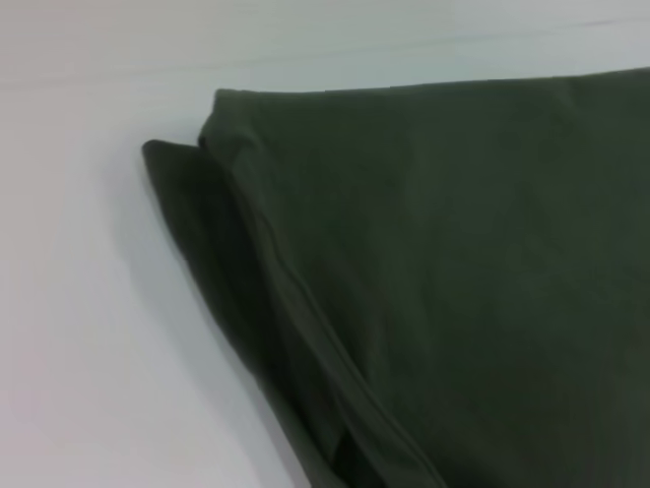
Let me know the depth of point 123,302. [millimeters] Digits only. 245
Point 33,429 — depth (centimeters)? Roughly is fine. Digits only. 21
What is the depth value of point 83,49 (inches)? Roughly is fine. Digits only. 13
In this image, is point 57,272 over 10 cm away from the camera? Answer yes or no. Yes.
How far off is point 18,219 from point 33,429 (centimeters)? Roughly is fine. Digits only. 10
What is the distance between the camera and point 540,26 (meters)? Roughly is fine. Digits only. 0.45
